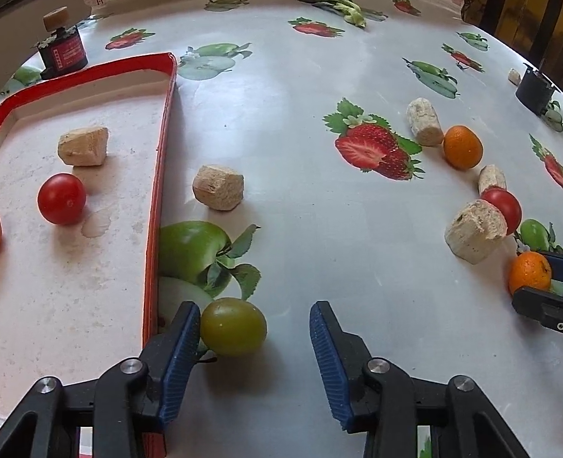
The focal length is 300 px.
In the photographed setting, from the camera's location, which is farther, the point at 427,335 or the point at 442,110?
the point at 442,110

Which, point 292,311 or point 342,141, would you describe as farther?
point 342,141

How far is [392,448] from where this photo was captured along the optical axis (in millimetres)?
49

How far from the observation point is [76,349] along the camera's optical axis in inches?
4.44

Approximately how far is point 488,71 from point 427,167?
1.221ft

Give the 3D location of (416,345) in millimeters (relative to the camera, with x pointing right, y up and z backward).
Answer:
(69, -58, -132)

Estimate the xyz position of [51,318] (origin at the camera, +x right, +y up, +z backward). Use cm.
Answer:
(-12.0, -4.8, -11.8)

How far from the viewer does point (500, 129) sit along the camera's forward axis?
0.260 metres

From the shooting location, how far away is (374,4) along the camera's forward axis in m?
0.481

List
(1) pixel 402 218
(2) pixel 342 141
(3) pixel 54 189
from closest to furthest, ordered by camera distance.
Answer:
(3) pixel 54 189, (1) pixel 402 218, (2) pixel 342 141

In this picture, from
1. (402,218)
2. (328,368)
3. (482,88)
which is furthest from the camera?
(482,88)

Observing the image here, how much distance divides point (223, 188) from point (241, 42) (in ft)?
0.816

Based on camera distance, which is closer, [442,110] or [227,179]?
[227,179]

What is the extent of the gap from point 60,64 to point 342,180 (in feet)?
1.150

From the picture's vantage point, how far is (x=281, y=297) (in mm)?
142

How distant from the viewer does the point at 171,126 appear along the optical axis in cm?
20.7

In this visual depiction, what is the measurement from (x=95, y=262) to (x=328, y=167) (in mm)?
153

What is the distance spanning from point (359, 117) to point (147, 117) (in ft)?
0.560

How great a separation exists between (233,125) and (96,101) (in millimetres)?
143

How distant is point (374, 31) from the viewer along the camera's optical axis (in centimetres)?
37.2

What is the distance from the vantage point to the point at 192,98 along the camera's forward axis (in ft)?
0.751

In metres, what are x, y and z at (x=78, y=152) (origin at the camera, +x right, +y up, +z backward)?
(-0.130, 0.050, -0.157)

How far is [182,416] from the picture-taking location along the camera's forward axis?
0.106 m
